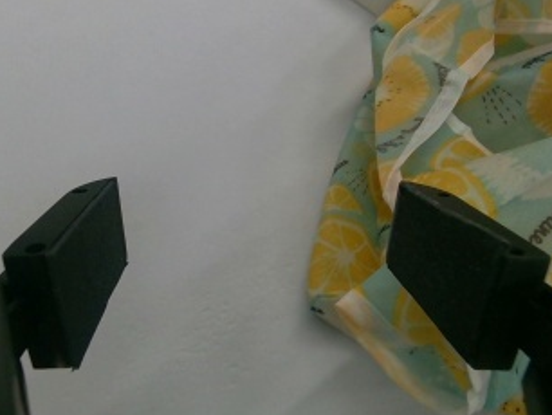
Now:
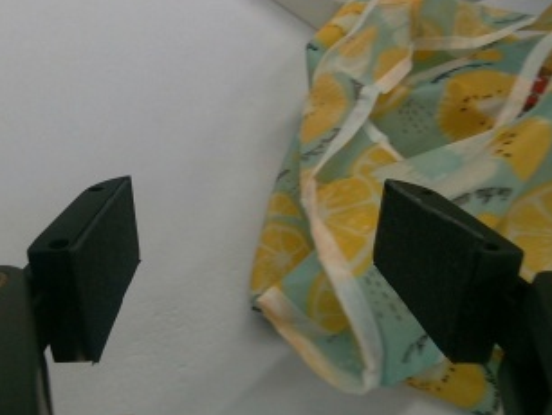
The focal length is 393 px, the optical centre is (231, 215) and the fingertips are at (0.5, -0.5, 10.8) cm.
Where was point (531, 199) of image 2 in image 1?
out of view
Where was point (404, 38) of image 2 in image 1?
[489, 19]
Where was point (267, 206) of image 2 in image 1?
[325, 199]
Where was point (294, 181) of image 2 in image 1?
[356, 173]
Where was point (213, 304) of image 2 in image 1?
[266, 300]
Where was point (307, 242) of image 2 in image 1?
[369, 240]
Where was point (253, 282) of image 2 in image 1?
[311, 280]
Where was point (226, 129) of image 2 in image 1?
[278, 115]
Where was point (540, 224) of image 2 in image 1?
out of view
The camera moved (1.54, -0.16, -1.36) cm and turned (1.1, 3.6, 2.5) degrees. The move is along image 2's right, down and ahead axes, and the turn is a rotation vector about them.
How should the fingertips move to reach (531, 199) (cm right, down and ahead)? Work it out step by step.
In image 1: out of view, so can't triangulate
Depth ≈ 14.6 cm
Right of the camera ≈ 11.3 cm
Down from the camera ≈ -0.6 cm
From the fingertips = (right, down, depth) - fingertips = (11.3, -0.6, 14.6) - (0.5, -0.5, 10.8) = (10.8, -0.1, 3.8) cm
Between the fingers? no
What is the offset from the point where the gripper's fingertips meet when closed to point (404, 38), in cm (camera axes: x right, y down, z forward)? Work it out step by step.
In image 1: (489, 19)
Lens distortion: small
Corrected for the turn = (489, 19) rotated by (-1.1, -3.6, -2.5) degrees = (445, 25)
Disparity in x = 445 - 404 = 41 px
Pixels from centre = 445 - 231 = 214 px
Depth = (focal length × move right - pixels from centre × move ahead) / disparity = (393 × 1.54 - 214 × (-1.36)) / 41 = (605.22 - (-291.04)) / 41 = 896.26 / 41 = 21.9 cm
Right of the camera ≈ 9.8 cm
Down from the camera ≈ -9.9 cm
From the fingertips = (right, down, depth) - fingertips = (9.8, -9.9, 21.9) - (0.5, -0.5, 10.8) = (9.3, -9.4, 11.1) cm
Between the fingers? no
